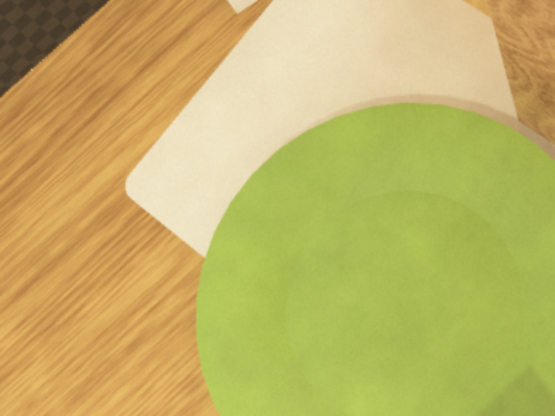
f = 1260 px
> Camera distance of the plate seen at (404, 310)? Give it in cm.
About 77.2 cm
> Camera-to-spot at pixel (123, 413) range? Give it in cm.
About 80.8 cm
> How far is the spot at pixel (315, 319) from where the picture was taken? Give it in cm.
About 78.6 cm
